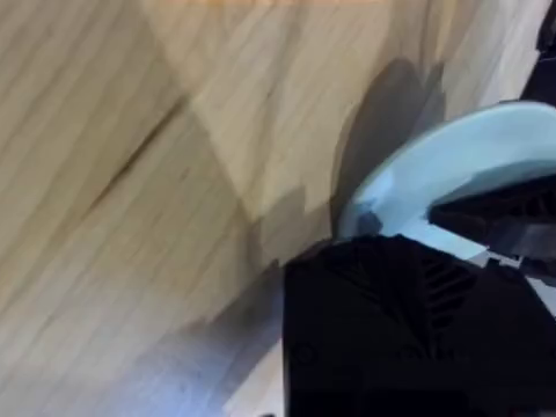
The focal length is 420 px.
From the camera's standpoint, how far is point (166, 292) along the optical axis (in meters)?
0.111

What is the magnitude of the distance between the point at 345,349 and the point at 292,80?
83mm

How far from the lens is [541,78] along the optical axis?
0.634 m

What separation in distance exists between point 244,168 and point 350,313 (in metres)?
0.059

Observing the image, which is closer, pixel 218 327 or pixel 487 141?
pixel 218 327

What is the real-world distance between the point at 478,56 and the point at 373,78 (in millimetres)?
184

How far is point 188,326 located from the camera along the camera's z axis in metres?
0.125

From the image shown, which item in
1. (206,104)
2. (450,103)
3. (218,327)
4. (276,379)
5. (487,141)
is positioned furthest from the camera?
(450,103)

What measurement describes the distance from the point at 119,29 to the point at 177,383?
103 mm

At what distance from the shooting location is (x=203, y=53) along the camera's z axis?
0.095 metres

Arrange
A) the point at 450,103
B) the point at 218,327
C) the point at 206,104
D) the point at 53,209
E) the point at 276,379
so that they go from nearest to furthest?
the point at 53,209
the point at 206,104
the point at 218,327
the point at 276,379
the point at 450,103

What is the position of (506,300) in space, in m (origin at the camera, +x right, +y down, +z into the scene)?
(0.079, 0.032, 0.146)

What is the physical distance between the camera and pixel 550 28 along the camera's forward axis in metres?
0.552

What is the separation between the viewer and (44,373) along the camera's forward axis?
8.8 centimetres

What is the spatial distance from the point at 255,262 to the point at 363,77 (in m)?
0.084

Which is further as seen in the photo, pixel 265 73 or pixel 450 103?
pixel 450 103

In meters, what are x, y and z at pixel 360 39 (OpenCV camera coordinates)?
(0.030, -0.061, 0.154)

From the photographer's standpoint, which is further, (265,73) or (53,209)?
(265,73)

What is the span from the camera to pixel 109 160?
8.4 centimetres

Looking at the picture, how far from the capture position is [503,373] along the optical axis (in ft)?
0.358

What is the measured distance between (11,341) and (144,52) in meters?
0.061

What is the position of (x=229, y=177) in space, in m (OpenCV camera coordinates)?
(-0.013, -0.009, 0.118)

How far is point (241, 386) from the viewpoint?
0.552 ft
